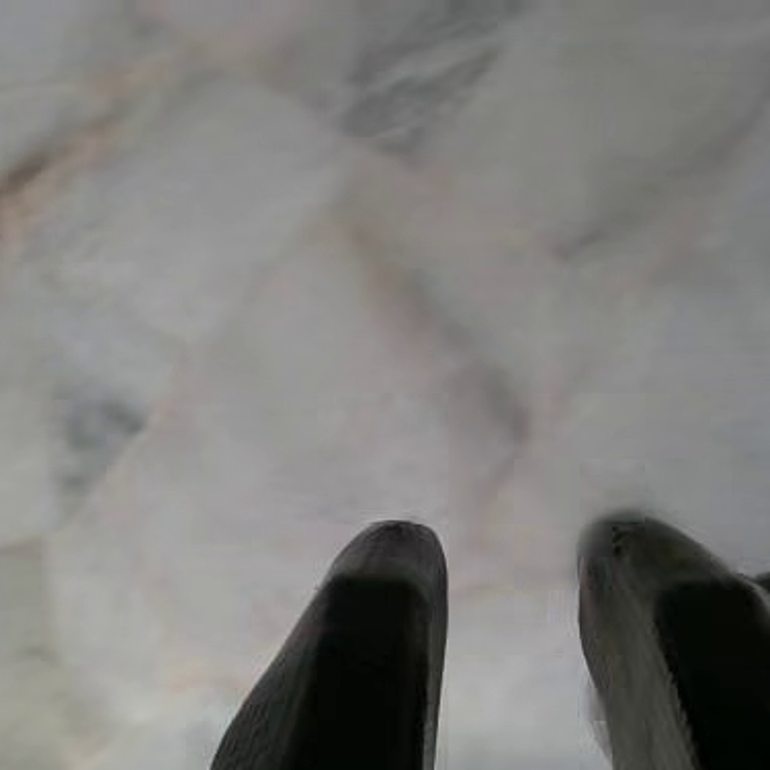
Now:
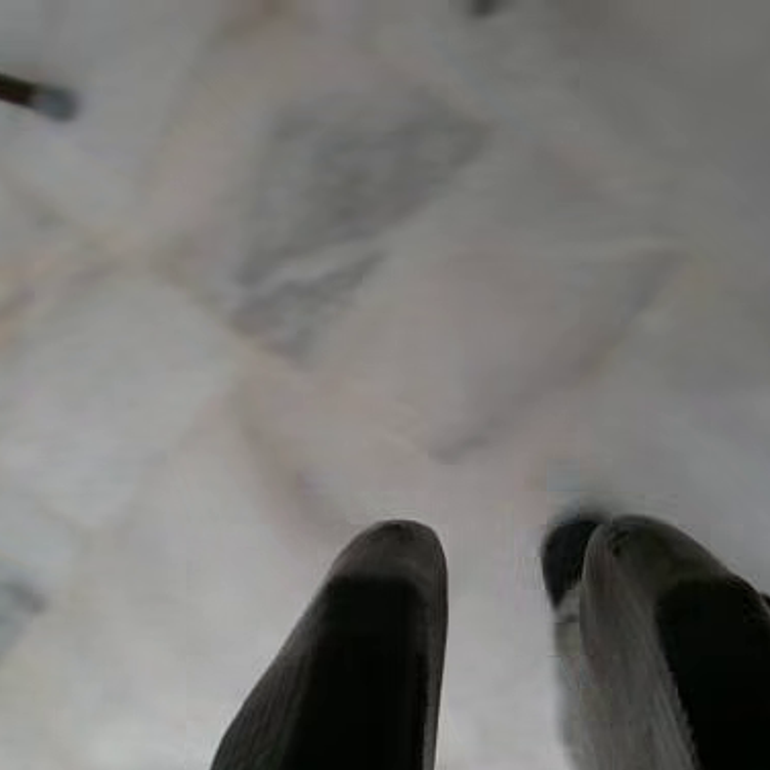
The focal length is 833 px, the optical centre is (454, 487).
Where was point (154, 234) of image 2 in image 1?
[260, 40]
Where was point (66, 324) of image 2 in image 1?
[166, 135]
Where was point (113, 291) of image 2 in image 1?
[216, 100]
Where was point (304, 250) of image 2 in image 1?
[420, 48]
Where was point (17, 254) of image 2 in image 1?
[115, 66]
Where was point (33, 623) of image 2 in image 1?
[128, 445]
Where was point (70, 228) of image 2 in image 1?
[171, 37]
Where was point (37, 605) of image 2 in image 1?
[133, 425]
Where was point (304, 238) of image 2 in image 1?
[419, 36]
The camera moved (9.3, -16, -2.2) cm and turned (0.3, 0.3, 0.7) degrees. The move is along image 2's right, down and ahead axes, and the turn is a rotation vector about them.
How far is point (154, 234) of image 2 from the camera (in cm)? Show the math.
In image 1: (260, 40)
Lens distortion: small
Corrected for the turn = (260, 40) rotated by (-0.3, -0.3, -0.7) degrees = (251, 47)
Parallax in y = 47 - 234 = -187 px
Pixels from centre = 47 - 487 = -440 px
Depth = (focal length * move down - pixels from centre * move ahead) / parallax = (833 * (-16) - (-440) * (-2.2)) / (-187) = (-13328 - 968) / (-187) = -14296 / (-187) = 76.4 cm
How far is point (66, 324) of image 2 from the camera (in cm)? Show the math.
In image 1: (166, 135)
Lens distortion: small
Corrected for the turn = (166, 135) rotated by (-0.3, -0.3, -0.7) degrees = (157, 143)
Parallax in y = 143 - 324 = -181 px
Pixels from centre = 143 - 487 = -344 px
Depth = (focal length * move down - pixels from centre * move ahead) / parallax = (833 * (-16) - (-344) * (-2.2)) / (-181) = (-13328 - 756.8) / (-181) = -14084.8 / (-181) = 77.8 cm
